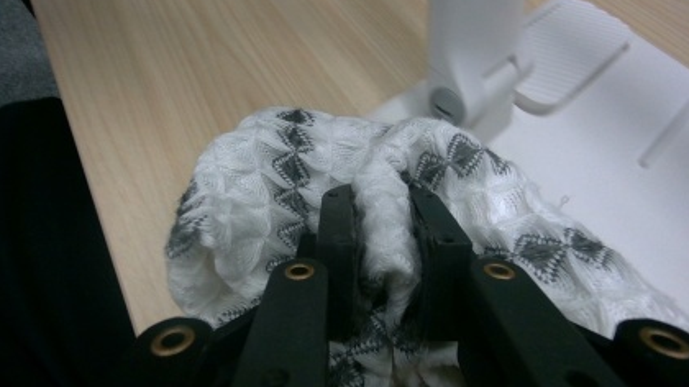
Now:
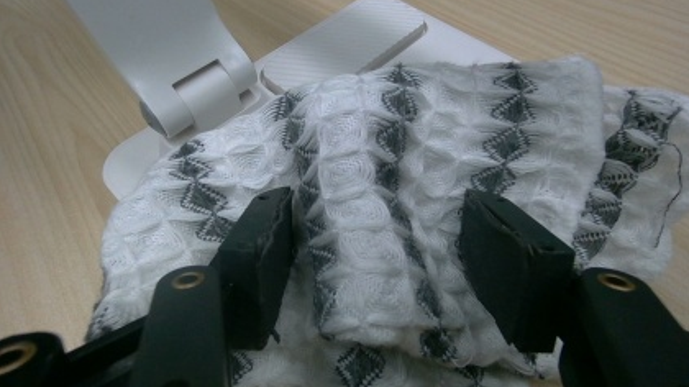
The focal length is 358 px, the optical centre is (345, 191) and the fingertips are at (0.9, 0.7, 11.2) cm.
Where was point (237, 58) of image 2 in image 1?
[527, 57]
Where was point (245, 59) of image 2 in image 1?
[531, 60]
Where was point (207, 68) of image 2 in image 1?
[504, 63]
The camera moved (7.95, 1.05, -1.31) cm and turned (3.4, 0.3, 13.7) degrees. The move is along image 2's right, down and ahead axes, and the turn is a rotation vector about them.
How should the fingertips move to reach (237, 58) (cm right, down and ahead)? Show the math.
Match in image 1: (527, 57)
Lens distortion: small
Without the rotation = (527, 57) rotated by (-3.4, -0.3, -13.7) degrees = (487, 43)
Shift in x = 487 - 237 = 250 px
Pixels from centre = 487 - 345 = 142 px
Depth = (focal length * move right - pixels from centre * move ahead) / shift = (358 * 7.95 - 142 * (-1.31)) / 250 = (2846.1 - (-186.02)) / 250 = 3032.12 / 250 = 12.1 cm
Right of the camera = (x - centre x) * depth / focal length = (237 - 345) * 12.1 / 358 = -3.7 cm
Down from the camera = (y - centre y) * depth / focal length = (58 - 191) * 12.1 / 358 = -4.5 cm
From the fingertips = (right, down, depth) - fingertips = (-3.7, -4.5, 12.1) - (0.9, 0.7, 11.2) = (-4.6, -5.2, 0.9) cm
Is that point where the fingertips would close? no
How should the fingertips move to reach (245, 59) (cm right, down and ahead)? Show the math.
Match in image 1: (531, 60)
Lens distortion: small
Without the rotation = (531, 60) rotated by (-3.4, -0.3, -13.7) degrees = (492, 45)
Shift in x = 492 - 245 = 247 px
Pixels from centre = 492 - 345 = 147 px
Depth = (focal length * move right - pixels from centre * move ahead) / shift = (358 * 7.95 - 147 * (-1.31)) / 247 = (2846.1 - (-192.57)) / 247 = 3038.67 / 247 = 12.3 cm
Right of the camera = (x - centre x) * depth / focal length = (245 - 345) * 12.3 / 358 = -3.4 cm
Down from the camera = (y - centre y) * depth / focal length = (59 - 191) * 12.3 / 358 = -4.5 cm
From the fingertips = (right, down, depth) - fingertips = (-3.4, -4.5, 12.3) - (0.9, 0.7, 11.2) = (-4.3, -5.2, 1.1) cm
Is that point where the fingertips would close? no
